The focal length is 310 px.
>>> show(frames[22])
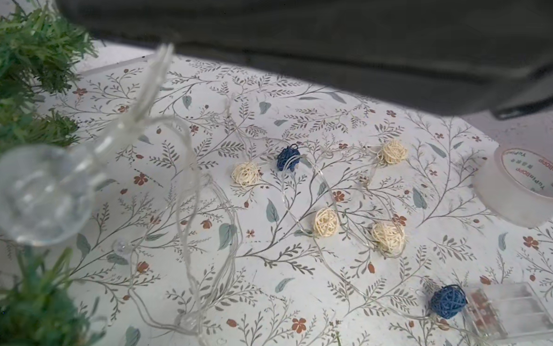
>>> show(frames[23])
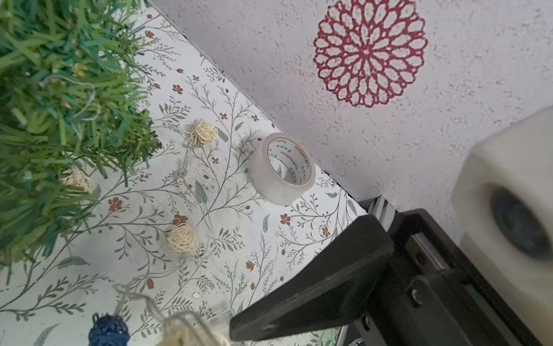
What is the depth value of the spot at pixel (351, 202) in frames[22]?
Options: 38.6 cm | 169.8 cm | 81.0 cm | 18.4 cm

38.6 cm

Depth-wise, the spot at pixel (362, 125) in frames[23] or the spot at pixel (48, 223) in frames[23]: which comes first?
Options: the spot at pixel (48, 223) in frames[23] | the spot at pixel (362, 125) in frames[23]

the spot at pixel (48, 223) in frames[23]

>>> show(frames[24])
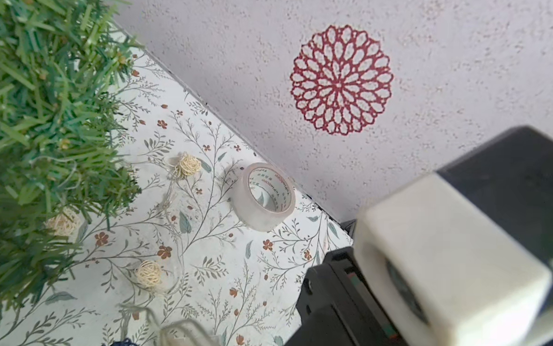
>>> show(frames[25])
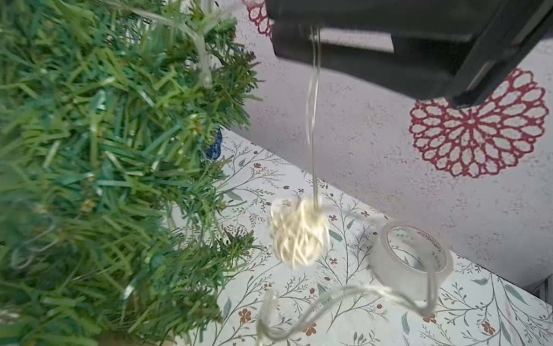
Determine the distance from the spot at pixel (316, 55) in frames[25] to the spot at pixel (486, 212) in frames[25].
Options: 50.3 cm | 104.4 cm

50.3 cm

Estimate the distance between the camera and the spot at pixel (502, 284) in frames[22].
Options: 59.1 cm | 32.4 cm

32.4 cm

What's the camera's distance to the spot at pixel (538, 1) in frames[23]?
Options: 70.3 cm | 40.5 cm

40.5 cm

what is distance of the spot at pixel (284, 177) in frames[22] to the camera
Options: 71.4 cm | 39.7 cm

39.7 cm

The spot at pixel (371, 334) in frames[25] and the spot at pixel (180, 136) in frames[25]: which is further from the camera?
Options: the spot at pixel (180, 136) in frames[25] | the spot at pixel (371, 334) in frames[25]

the spot at pixel (371, 334) in frames[25]

